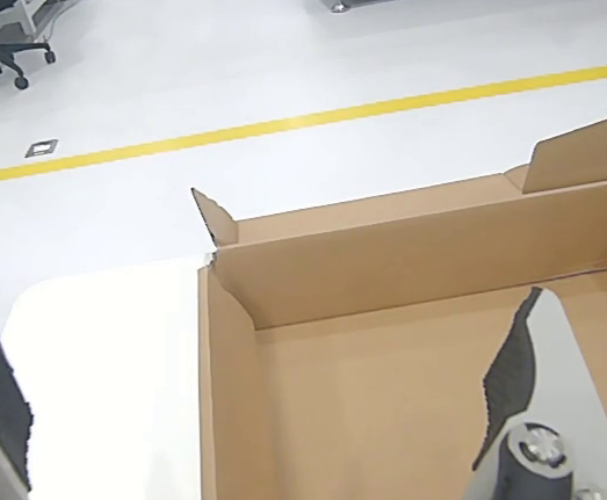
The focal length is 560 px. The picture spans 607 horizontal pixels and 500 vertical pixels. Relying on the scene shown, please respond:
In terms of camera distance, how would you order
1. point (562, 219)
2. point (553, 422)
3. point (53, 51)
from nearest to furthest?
point (553, 422) → point (562, 219) → point (53, 51)

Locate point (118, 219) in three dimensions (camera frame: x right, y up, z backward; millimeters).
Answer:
(-619, 102, -1821)

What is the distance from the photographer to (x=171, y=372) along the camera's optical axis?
0.399 metres

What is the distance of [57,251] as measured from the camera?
1716mm

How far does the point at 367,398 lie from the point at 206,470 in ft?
0.441

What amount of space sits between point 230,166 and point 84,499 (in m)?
1.738

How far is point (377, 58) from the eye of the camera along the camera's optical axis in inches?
99.24

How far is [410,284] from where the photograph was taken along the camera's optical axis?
40.8 cm

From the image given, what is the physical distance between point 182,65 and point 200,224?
4.359ft

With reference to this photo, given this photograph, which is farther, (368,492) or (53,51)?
(53,51)

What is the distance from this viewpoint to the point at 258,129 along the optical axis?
7.152 ft

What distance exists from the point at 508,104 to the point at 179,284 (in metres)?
1.917

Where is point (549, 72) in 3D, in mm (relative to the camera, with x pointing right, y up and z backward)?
(950, 687, -2266)

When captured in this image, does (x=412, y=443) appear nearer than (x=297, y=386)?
Yes

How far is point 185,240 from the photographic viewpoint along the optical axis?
5.594 feet

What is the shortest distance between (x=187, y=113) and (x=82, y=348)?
207.5cm

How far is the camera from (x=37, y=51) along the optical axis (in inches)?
129.81

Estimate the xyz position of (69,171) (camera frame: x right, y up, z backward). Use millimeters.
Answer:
(-909, 309, -2077)

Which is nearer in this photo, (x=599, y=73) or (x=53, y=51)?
(x=599, y=73)

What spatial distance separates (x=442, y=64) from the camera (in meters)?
2.410

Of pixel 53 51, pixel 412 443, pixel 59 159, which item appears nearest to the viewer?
pixel 412 443

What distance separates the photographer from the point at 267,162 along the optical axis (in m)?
1.993

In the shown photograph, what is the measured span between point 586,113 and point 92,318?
78.75 inches
